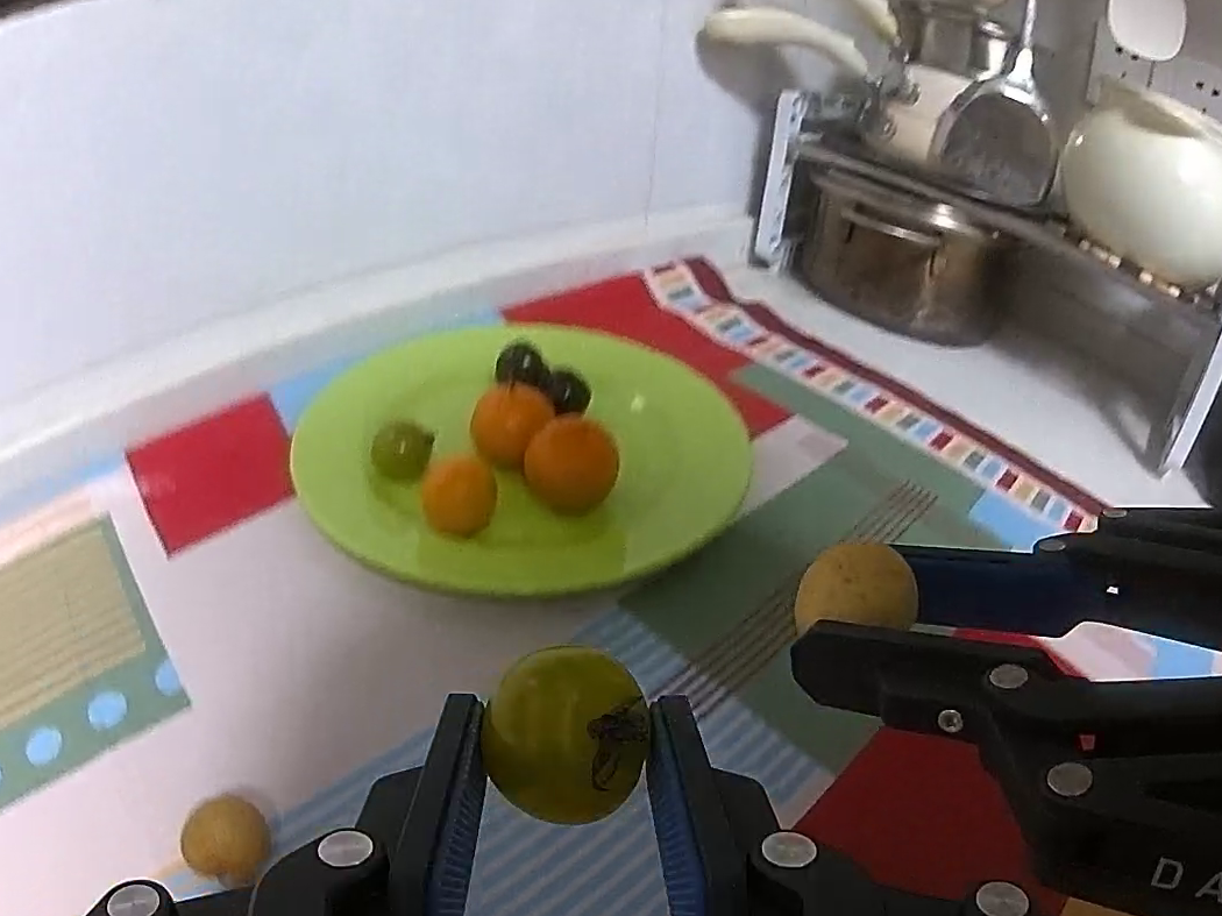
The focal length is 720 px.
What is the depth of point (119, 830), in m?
0.185
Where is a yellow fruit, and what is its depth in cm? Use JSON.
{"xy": [854, 581], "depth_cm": 14.1}
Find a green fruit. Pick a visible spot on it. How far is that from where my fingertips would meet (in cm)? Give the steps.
Where the fingertips would meet: pixel (565, 720), depth ≈ 13.1 cm
Green fruit: pixel (563, 723), depth ≈ 10.4 cm
Ahead = object depth − fingertip depth = 10.4 − 13.1 = -2.7 cm
Right of the fingertips ≈ 0.0 cm
Down from the fingertips ≈ -0.7 cm
Total distance = √(ahead² + right² + down²) = √((-2.7)² + 0.0² + (-0.7)²) = 2.8 cm
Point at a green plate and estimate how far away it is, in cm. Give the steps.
Position in the image: (687, 461)
Opposite edges: (291, 460), (751, 460)
Size in the image = 751 − 291 = 460 px
Actual size ≈ 20.9 cm
Distance from the camera = focal length × actual size ÷ size in the image = 720 × 20.9 ÷ 460 = 32.7 cm
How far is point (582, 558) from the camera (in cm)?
27.8
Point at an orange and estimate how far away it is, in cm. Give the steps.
Position in the image: (570, 466)
Opposite edges: (541, 502), (602, 426)
Size in the image = √((602 − 541)² + (502 − 426)²) = 97 px
Actual size ≈ 4.1 cm
Distance from the camera = focal length × actual size ÷ size in the image = 720 × 4.1 ÷ 97 = 30.4 cm
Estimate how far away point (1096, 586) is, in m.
0.126
